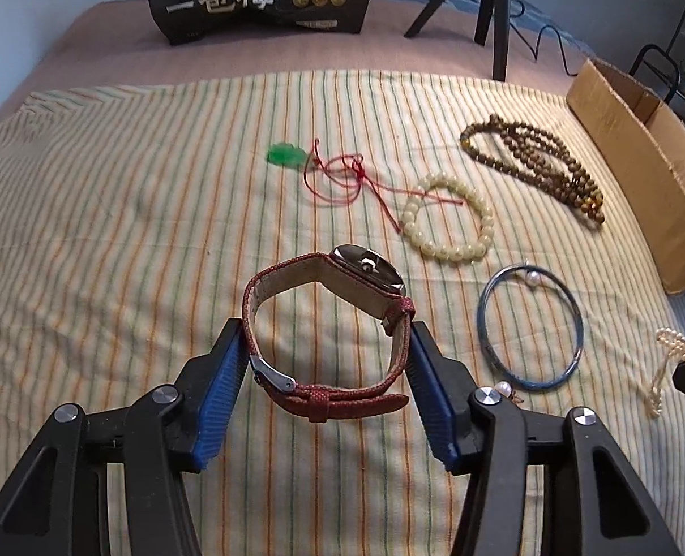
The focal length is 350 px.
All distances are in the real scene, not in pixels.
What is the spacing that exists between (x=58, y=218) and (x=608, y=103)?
44.0cm

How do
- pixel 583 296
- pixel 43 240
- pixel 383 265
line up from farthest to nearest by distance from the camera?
pixel 583 296 → pixel 43 240 → pixel 383 265

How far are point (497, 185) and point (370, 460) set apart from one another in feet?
0.595

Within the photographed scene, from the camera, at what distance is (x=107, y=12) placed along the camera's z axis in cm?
29.8

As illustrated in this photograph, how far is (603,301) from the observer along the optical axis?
0.577 ft

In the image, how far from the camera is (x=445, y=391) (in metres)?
0.082

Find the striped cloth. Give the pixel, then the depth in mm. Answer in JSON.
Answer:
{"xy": [95, 233], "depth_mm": 156}

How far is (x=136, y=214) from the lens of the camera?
165 millimetres

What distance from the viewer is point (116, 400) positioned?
0.122 meters

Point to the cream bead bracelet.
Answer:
(447,225)

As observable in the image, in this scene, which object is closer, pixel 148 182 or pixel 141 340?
pixel 141 340

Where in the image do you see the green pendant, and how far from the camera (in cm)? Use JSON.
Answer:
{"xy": [287, 155], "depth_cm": 19.8}

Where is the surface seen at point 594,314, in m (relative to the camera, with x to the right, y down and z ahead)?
(0.152, 0.027, 0.171)

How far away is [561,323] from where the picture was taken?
0.166m

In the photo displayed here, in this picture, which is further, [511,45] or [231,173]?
[511,45]

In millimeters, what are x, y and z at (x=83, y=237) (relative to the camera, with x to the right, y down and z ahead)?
(-143, -19, 153)

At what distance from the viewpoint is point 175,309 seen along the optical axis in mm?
145

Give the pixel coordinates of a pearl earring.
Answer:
[504,389]

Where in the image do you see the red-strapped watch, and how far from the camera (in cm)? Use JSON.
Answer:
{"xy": [328, 329], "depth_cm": 15.2}

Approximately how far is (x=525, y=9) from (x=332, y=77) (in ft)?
2.630

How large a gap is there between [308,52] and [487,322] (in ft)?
0.908

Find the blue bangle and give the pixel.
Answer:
(529, 329)

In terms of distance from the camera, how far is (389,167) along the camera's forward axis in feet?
0.674
